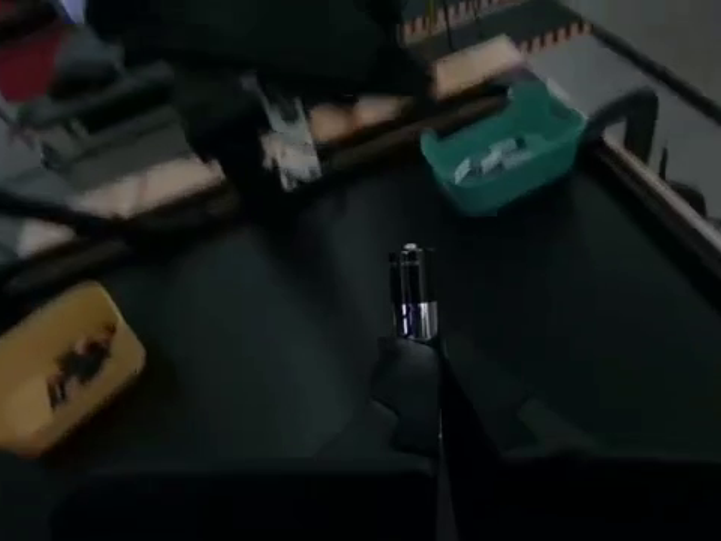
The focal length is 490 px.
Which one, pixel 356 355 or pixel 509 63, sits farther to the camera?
pixel 509 63

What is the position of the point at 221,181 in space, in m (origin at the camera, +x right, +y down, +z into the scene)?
(-0.181, -0.117, 0.647)

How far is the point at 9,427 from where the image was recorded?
485 mm

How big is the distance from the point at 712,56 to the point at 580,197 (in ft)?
6.391

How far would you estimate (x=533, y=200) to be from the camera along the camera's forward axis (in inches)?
19.76

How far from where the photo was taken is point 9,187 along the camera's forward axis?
2544 millimetres

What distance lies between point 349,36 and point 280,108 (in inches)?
23.69

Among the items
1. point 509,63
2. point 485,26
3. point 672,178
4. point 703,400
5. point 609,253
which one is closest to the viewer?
point 703,400

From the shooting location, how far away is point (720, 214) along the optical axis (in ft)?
4.613

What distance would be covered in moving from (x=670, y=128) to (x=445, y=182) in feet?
5.273

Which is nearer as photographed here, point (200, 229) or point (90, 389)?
point (90, 389)

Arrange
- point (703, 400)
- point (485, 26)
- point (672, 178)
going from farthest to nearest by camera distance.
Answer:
point (485, 26) > point (672, 178) > point (703, 400)

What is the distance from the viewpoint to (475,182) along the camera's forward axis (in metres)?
0.472

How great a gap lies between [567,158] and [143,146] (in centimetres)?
245.3

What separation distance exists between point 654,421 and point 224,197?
1.715ft

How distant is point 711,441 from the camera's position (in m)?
0.324

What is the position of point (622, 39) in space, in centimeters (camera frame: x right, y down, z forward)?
(113.7, -100.0, 206.5)

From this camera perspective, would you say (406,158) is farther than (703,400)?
Yes

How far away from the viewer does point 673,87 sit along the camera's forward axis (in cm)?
179.6

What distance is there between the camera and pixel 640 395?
35.5cm

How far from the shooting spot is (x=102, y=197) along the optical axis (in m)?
0.718

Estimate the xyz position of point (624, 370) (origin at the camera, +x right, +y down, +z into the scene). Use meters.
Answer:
(0.205, 0.078, 0.370)

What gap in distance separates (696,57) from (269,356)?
2.198 metres
